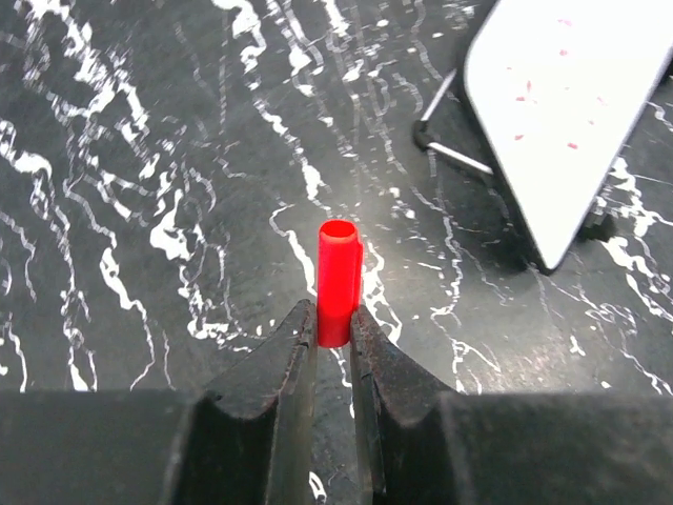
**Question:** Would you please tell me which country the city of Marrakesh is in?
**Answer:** Morocco

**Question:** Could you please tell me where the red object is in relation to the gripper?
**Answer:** The red object is held between the gripper's two fingers.

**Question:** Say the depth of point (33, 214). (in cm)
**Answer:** 37.4 cm

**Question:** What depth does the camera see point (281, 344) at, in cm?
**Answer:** 10.0 cm

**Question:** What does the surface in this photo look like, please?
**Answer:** It is a dark, marble-patterned surface with white veins.

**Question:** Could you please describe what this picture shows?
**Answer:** A dark gripper holds a small red cylindrical object above a black marbled surface with white veins, while a white board with a dark edge and a few small red marks sits at the upper right.

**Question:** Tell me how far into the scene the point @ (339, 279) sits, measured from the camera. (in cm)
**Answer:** 12.9 cm

